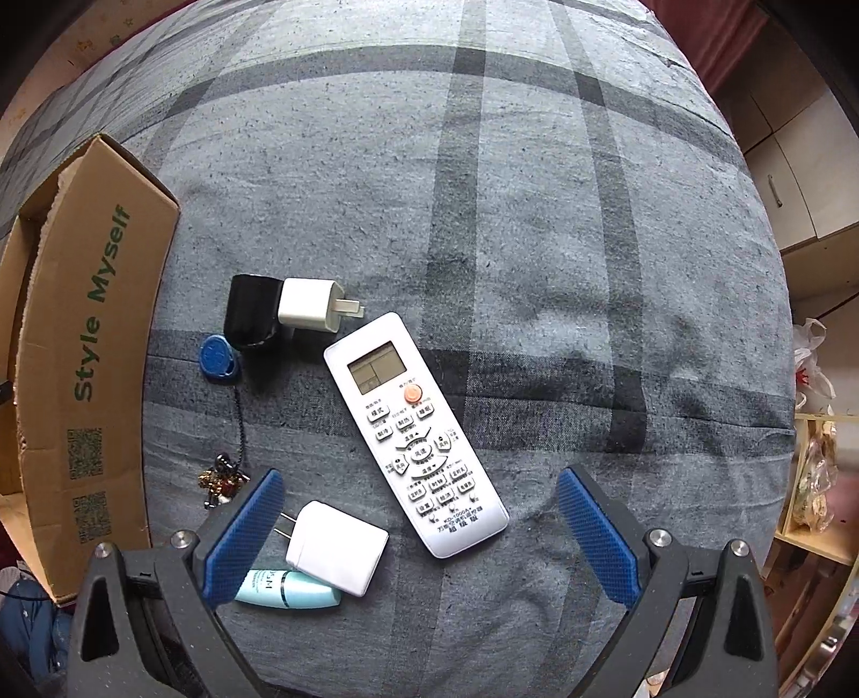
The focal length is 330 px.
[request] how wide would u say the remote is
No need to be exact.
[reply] 2 in
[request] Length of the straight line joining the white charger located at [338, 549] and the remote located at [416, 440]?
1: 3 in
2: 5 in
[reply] 1
